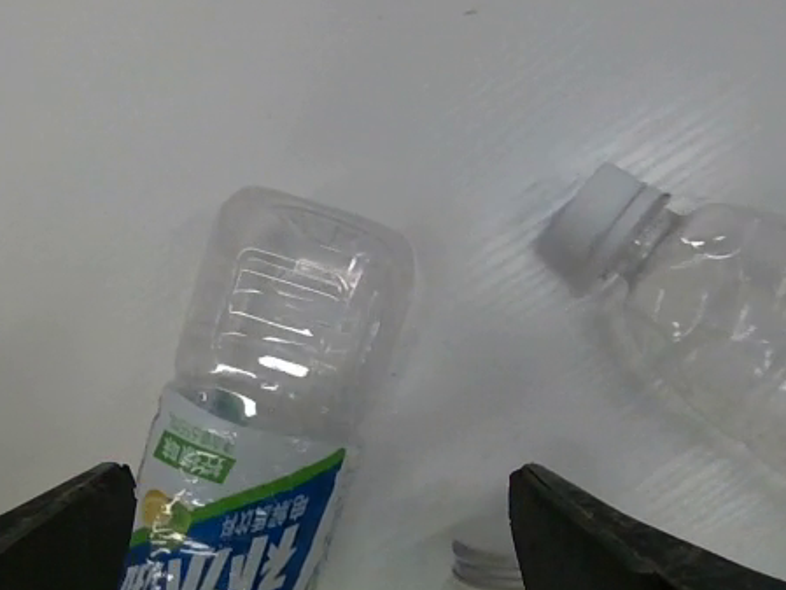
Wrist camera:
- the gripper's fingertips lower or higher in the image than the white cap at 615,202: lower
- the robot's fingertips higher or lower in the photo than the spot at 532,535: higher
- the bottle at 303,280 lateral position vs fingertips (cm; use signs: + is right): -0.6
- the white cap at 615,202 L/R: right
